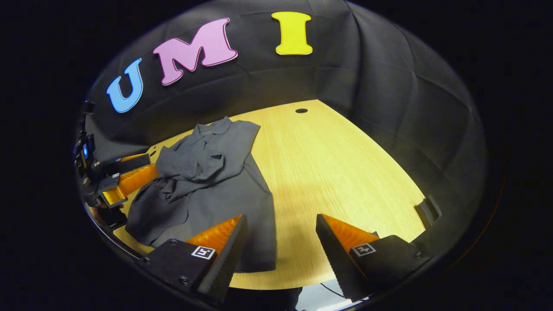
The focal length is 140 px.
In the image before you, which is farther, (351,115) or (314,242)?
(351,115)

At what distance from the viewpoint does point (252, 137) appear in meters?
0.43

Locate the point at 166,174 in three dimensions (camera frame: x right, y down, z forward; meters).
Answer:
(-0.331, 0.051, 0.310)

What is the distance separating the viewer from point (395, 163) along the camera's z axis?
247mm

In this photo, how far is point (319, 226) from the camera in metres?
0.12

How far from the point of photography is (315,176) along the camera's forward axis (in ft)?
0.93

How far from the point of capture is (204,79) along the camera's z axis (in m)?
0.44

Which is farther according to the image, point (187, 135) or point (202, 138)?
point (187, 135)

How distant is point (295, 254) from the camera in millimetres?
166

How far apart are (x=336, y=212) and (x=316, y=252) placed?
85mm

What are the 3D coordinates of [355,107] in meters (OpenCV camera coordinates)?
(0.413, -0.309, 0.605)

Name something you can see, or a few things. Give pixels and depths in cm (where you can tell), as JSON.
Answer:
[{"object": "sleeve", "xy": [202, 166], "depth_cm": 35.4}, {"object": "dark clip", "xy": [427, 210]}]

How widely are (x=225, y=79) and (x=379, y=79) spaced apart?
688mm

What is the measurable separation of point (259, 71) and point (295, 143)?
405 millimetres

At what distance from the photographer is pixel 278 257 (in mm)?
165

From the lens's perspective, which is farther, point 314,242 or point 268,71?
point 268,71

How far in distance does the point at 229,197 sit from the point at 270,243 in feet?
0.47

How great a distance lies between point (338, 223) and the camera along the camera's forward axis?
0.11 meters
